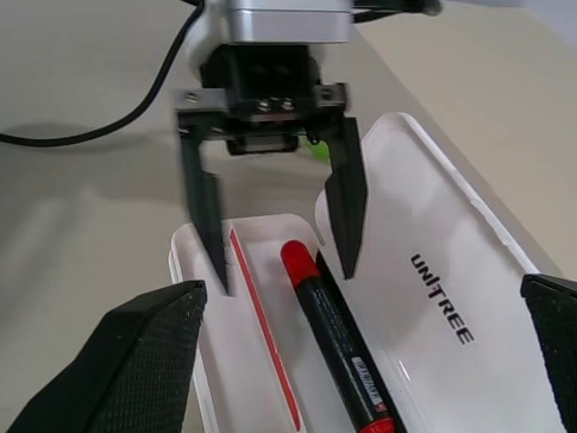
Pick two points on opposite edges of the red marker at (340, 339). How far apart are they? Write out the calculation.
Real span ≈ 1.8 cm
Edges: (321, 348), (351, 334)
Apparent span = √((351 - 321)² + (348 - 334)²) = 33 px
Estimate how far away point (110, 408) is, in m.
0.06
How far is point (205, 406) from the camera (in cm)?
22.0
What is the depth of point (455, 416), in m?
0.23
